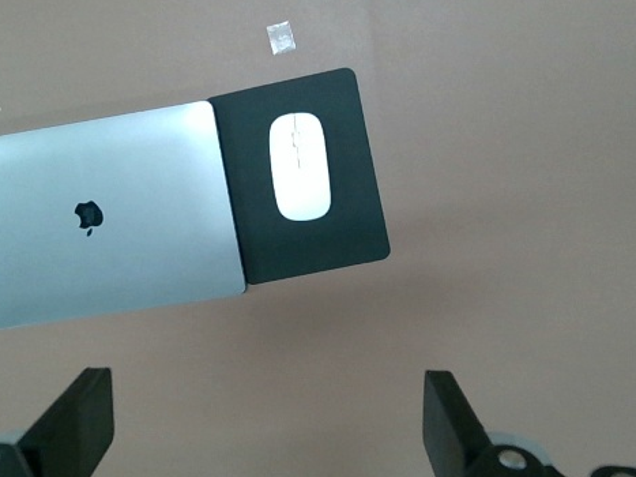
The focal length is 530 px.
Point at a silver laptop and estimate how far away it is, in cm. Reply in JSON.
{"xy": [94, 217], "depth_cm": 56.0}
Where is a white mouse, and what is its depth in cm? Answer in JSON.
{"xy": [296, 139], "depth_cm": 55.2}
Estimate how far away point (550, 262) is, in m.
0.560
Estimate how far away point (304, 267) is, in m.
0.571
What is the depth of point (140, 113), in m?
0.548
